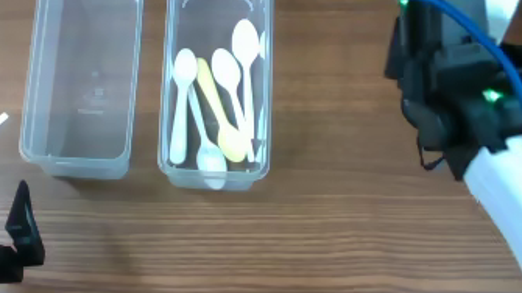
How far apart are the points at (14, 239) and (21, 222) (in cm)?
2.4
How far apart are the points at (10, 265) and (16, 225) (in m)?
0.04
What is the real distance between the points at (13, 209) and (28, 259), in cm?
5.8
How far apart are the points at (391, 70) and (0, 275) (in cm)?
44.8
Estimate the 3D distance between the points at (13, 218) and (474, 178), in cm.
42.6
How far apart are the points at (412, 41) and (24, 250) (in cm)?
41.8
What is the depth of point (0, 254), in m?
0.68
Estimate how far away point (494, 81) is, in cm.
51.3
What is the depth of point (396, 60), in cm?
71.3
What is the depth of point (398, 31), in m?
0.70
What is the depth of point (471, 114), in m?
0.50
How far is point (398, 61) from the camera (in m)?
0.71
